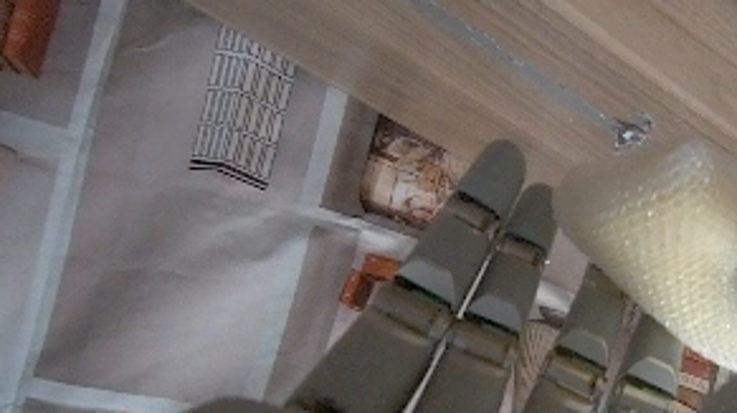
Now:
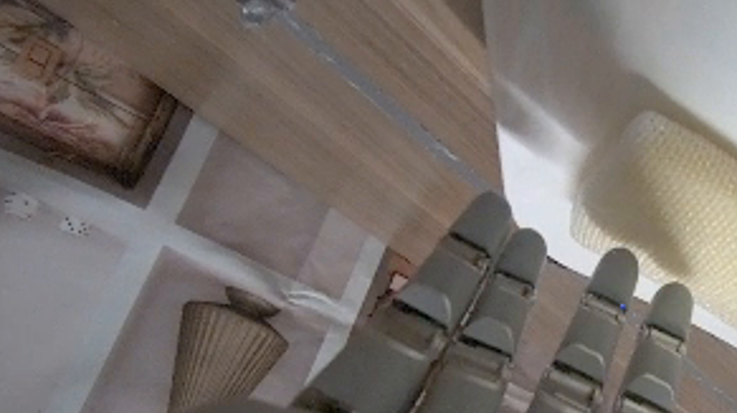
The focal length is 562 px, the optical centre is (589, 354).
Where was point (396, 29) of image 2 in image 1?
[717, 140]
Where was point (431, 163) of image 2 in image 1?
hidden
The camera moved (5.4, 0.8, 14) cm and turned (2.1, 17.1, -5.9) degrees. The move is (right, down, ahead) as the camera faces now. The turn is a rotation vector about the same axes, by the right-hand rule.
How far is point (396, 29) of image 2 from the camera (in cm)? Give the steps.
Match in image 1: (717, 140)
Lens distortion: small, but non-square pixels can throw off triangulation
Depth by eye ≈ 20.0 cm
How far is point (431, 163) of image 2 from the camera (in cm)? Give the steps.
Match in image 1: hidden, so can't triangulate
Depth by eye ≈ 29.5 cm
